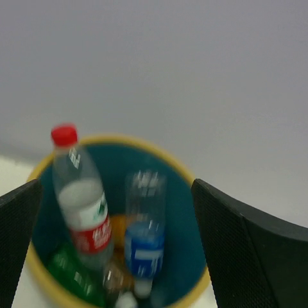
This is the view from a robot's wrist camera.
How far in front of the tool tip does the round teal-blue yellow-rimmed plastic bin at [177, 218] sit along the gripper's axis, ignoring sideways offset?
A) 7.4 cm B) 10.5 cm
B
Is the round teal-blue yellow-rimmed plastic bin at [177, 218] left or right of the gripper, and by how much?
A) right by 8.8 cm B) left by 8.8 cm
A
